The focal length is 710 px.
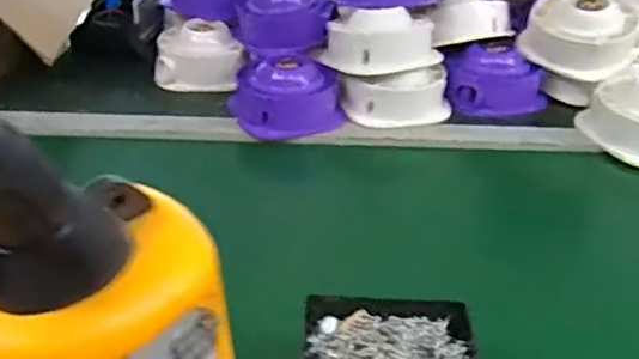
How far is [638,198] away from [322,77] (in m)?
0.493

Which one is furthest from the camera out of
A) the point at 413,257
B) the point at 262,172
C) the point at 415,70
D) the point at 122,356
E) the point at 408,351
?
the point at 413,257

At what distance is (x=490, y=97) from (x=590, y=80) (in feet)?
0.408

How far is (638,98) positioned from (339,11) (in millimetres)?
386

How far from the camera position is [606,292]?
106.1cm

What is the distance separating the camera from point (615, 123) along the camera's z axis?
861mm

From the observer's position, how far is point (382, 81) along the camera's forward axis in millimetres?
891

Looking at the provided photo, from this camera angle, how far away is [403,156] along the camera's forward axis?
1.078 meters

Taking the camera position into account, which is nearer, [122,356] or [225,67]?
[122,356]

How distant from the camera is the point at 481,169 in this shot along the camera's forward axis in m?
1.087

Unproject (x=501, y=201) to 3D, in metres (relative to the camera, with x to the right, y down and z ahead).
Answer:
(0.277, 0.034, 1.104)

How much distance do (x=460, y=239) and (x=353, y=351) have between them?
66.9cm

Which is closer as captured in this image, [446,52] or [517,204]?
[446,52]

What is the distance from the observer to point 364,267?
1.108 metres

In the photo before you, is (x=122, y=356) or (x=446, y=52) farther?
(x=446, y=52)

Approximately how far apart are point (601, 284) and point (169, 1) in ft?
2.503

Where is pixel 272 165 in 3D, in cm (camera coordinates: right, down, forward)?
(-6.9, -2.0, 100.6)

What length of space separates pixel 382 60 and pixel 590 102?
0.271 m

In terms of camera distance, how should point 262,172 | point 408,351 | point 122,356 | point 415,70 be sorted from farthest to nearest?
point 262,172 → point 415,70 → point 408,351 → point 122,356

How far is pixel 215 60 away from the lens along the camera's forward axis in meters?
0.953

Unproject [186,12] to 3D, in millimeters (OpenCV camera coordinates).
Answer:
(-201, -250, 1045)

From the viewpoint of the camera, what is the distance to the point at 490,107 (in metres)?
0.937

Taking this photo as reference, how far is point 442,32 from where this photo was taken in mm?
960
